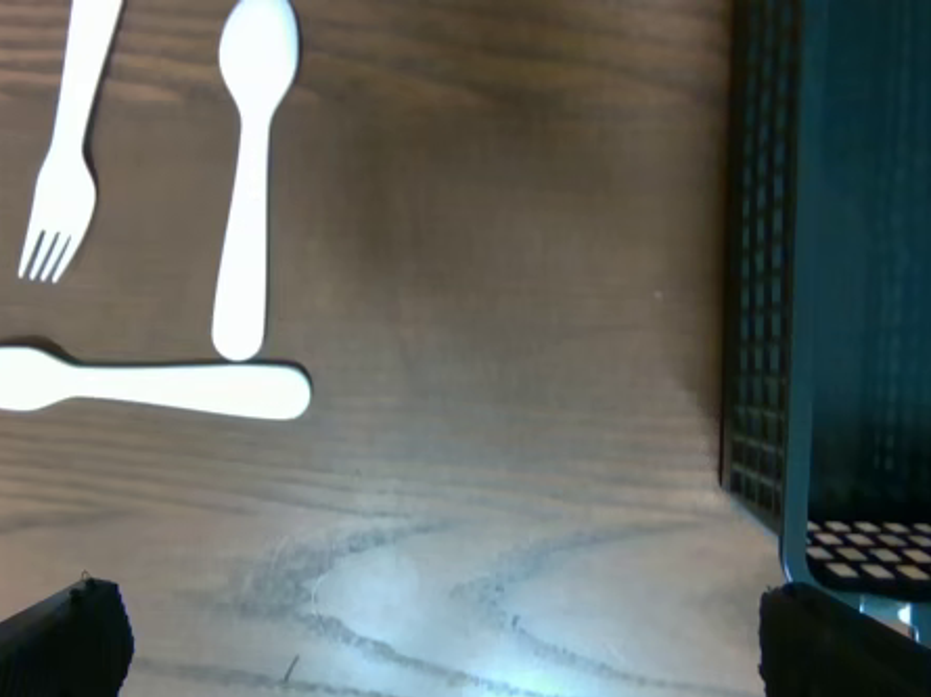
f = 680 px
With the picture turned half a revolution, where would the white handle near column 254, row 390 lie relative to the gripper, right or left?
right

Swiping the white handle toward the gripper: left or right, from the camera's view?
right

